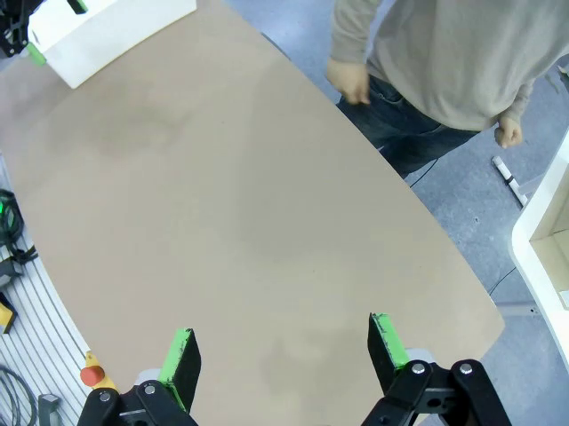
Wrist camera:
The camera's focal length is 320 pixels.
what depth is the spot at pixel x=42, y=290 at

Close to 58.2 cm.

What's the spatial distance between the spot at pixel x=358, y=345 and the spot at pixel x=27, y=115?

I'd say 81.0 cm.

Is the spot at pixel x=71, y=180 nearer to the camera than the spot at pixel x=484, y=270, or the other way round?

Should be the spot at pixel x=71, y=180.

